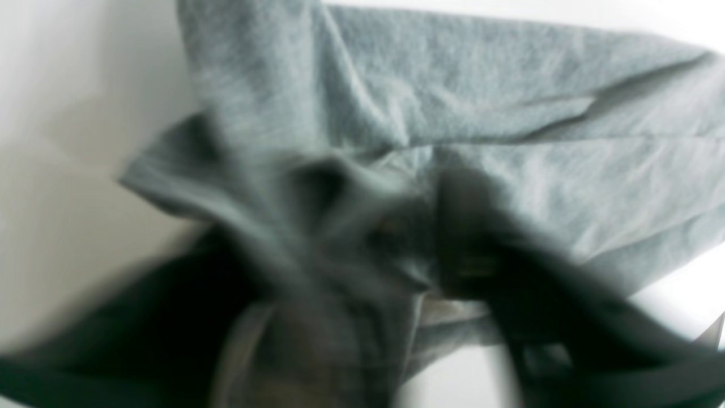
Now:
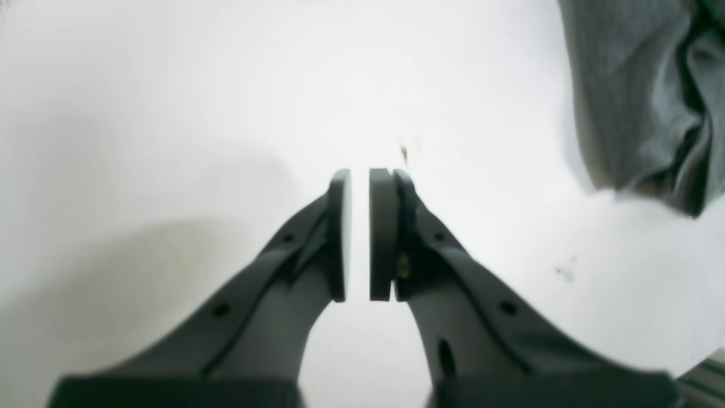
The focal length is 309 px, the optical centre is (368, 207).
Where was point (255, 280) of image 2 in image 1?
on the gripper
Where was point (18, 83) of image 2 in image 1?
out of view
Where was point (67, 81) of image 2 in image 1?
out of view
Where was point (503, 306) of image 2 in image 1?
on the gripper
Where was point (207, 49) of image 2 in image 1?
out of view
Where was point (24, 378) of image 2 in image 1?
out of view
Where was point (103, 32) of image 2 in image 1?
out of view
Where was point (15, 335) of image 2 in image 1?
out of view
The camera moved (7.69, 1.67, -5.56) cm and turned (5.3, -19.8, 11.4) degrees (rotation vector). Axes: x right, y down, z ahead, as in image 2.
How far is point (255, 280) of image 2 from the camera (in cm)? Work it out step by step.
Same point in image 1: it moves with the camera, so can't triangulate
Depth by eye ≈ 7.0 cm
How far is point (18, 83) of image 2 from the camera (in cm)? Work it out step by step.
Same point in image 1: out of view, so can't triangulate
Depth by eye ≈ 17.6 cm
